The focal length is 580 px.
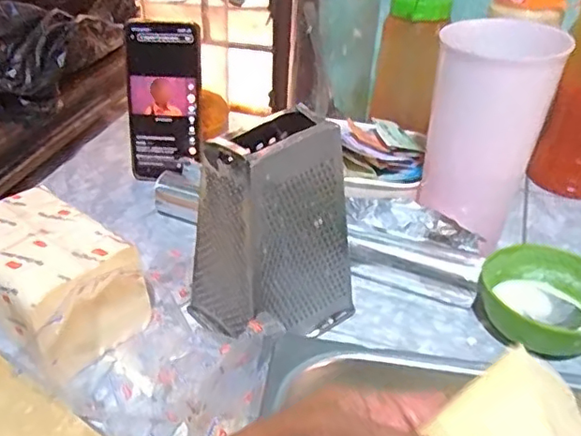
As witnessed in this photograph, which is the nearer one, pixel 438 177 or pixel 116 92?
pixel 438 177

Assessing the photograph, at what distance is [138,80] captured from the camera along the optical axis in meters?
0.587

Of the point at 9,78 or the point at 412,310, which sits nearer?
the point at 412,310

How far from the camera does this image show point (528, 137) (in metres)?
0.458

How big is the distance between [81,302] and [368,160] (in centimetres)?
29.7

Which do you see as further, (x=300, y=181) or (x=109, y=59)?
(x=109, y=59)

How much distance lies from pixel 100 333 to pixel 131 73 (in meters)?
0.293

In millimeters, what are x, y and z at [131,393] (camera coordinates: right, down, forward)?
(-114, 125, 400)

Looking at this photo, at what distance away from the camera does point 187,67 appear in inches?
22.78

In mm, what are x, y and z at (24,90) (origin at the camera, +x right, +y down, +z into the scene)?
(-264, -127, 546)

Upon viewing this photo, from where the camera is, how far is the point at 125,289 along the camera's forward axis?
42.2 centimetres

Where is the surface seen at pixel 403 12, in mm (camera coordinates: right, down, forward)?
(106, -198, 578)

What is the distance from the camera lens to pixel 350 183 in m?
0.539

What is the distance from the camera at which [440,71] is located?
0.455 meters

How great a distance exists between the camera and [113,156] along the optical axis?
664 millimetres

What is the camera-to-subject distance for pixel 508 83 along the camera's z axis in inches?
16.96

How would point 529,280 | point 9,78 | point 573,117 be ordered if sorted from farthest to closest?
point 573,117 > point 9,78 > point 529,280

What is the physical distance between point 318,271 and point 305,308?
3.3cm

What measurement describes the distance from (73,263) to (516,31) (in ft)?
1.197

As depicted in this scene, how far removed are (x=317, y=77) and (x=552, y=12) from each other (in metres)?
0.238

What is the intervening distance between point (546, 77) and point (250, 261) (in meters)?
0.241

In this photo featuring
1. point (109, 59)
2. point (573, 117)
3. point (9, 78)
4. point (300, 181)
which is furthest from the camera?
point (109, 59)

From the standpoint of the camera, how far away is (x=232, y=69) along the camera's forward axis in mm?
801
